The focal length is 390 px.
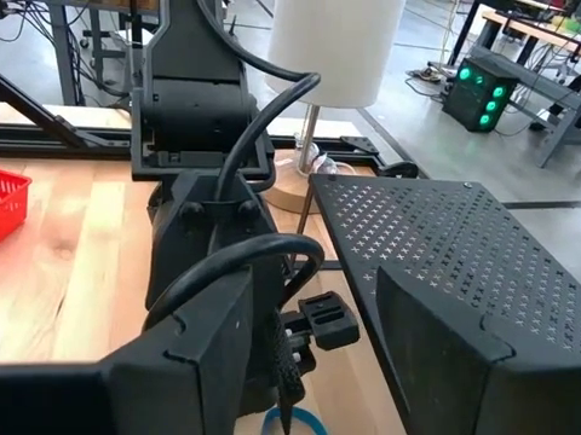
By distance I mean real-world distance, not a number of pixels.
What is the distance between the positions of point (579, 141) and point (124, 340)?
3658 millimetres

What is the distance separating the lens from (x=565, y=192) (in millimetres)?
2791

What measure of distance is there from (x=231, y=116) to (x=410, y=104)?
3752 mm

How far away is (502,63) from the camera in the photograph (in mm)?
3356

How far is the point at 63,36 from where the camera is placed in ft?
5.21

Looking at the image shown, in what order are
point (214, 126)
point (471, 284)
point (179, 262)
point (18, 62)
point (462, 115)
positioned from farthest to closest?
point (462, 115) → point (18, 62) → point (471, 284) → point (214, 126) → point (179, 262)

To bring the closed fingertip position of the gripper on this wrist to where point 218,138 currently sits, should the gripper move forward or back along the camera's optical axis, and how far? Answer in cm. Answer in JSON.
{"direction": "forward", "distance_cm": 12.7}

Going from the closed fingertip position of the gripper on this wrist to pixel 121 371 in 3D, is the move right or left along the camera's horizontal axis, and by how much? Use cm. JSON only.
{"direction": "left", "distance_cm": 2.4}

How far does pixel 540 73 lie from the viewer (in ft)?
11.13

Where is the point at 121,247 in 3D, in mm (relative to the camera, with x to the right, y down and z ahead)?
(-206, 36, 474)

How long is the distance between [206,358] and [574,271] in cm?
252.6

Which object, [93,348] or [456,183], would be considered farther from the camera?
[456,183]

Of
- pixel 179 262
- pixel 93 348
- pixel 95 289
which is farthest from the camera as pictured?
pixel 95 289

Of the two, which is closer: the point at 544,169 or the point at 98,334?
the point at 98,334

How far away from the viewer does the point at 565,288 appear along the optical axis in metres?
0.34

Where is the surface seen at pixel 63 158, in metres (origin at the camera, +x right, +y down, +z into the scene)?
(-0.349, -0.090, 0.593)

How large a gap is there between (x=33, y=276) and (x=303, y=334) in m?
0.34

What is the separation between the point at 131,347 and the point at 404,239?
325 mm

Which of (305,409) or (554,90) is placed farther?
(554,90)

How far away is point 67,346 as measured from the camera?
1.186 feet

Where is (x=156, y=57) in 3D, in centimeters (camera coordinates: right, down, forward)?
(-8.0, -9.6, 23.1)

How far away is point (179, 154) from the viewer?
23.4 cm

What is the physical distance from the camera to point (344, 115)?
3179 mm

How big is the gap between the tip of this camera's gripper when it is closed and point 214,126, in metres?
0.15

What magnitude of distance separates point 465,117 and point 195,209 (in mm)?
3700

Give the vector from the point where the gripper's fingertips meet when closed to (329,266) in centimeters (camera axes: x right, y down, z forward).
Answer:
(4.2, 4.6, 40.4)

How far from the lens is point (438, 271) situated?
33.2 cm
